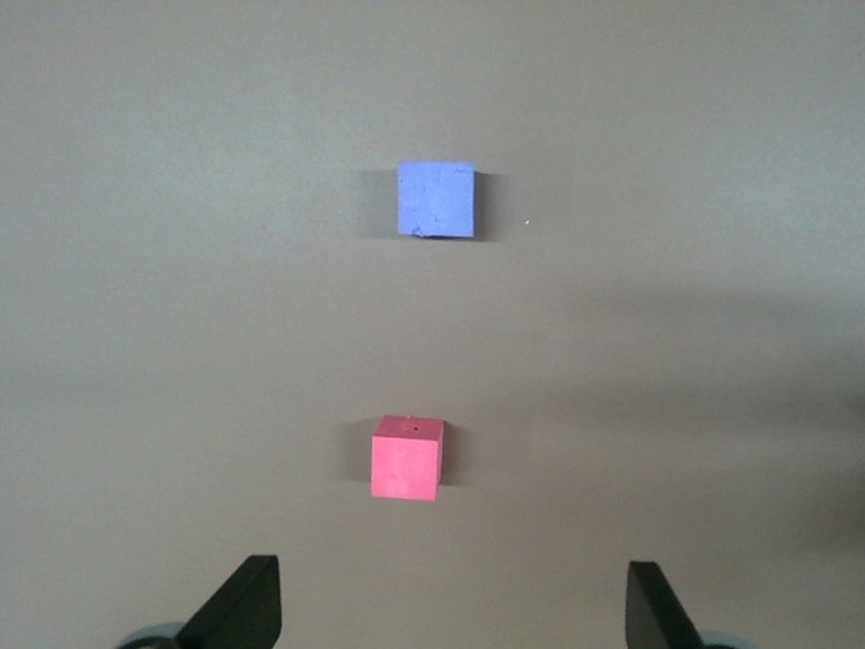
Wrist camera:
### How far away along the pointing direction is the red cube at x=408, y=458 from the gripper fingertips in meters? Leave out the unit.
0.368

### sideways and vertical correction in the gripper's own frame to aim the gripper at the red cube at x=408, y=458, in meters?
0.066 left and 0.049 down

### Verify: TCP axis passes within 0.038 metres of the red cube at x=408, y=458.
Nope.

